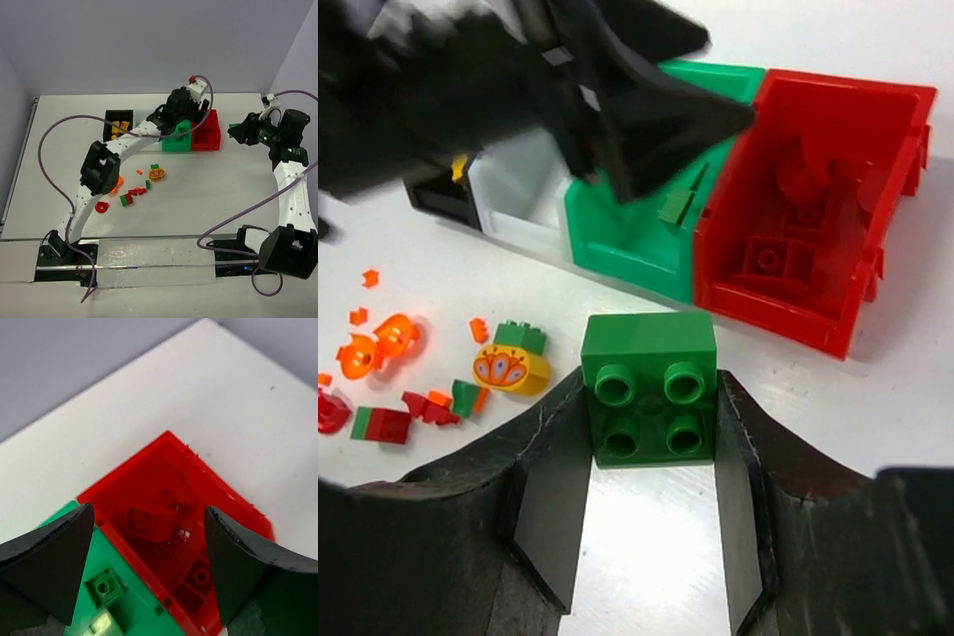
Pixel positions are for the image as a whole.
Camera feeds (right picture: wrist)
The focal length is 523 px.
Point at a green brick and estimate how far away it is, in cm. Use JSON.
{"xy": [649, 351], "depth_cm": 12.1}
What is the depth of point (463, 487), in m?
0.067
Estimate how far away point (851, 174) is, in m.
0.382
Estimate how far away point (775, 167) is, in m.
0.417
